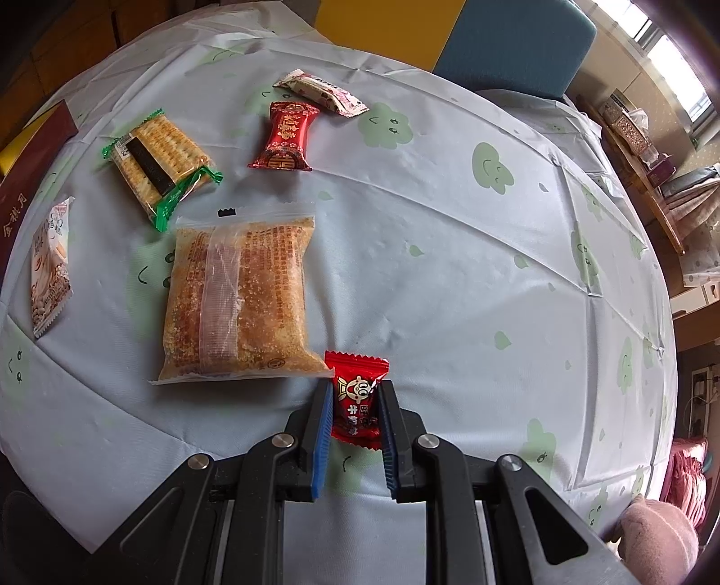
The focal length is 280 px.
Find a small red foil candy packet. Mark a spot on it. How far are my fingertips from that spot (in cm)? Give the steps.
Where the fingertips would meet: pixel (355, 390), depth ~ 12.9 cm
Small red foil candy packet: pixel (358, 374), depth ~ 11.8 cm
Ahead = object depth - fingertip depth = 11.8 - 12.9 = -1.1 cm
Right of the fingertips ~ 0.1 cm
Down from the fingertips ~ -1.0 cm
Straight-line distance = sqrt(ahead**2 + right**2 + down**2) = sqrt((-1.1)**2 + 0.1**2 + (-1.0)**2) = 1.5 cm
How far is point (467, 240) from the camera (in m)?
0.16
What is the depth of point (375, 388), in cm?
11.6
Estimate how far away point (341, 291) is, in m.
0.14
